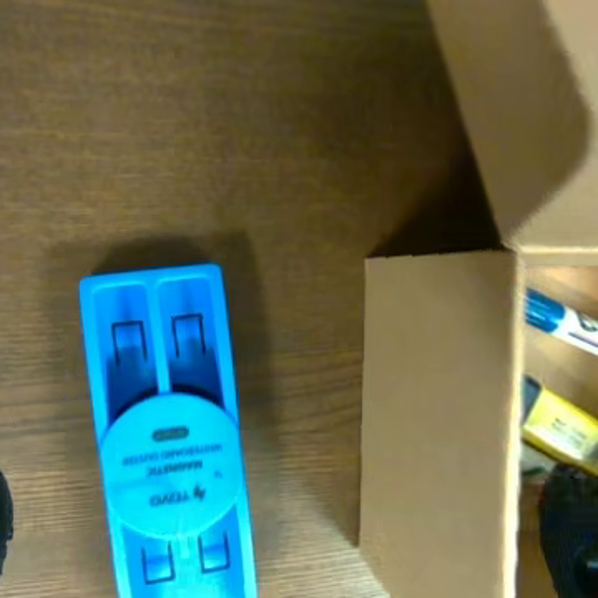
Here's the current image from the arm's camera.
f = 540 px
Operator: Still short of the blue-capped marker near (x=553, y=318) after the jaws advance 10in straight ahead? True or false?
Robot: false
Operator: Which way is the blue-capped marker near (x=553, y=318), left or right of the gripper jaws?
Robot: For the blue-capped marker near (x=553, y=318), it's right.
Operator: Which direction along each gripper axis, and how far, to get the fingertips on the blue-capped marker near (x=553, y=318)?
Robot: You'd move 4.9in to the right, 1.6in down and 5.6in forward.
